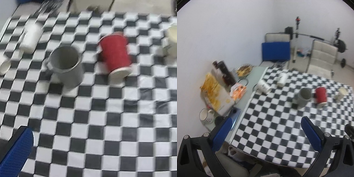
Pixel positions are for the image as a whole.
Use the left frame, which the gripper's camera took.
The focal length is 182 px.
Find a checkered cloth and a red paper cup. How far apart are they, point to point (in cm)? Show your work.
Checkered cloth: at (109, 126), depth: about 46.6 cm
Red paper cup: at (115, 56), depth: about 49.3 cm
Offset in the image plane: about 18.7 cm
Depth offset = 49.3 - 46.6 = 2.7 cm
Total distance = sqrt(offset in the image plane^2 + depth offset^2) = sqrt(18.7^2 + 2.7^2) = 18.9 cm
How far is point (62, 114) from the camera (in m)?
0.485
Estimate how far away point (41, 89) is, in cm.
52.2
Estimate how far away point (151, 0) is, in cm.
117.7
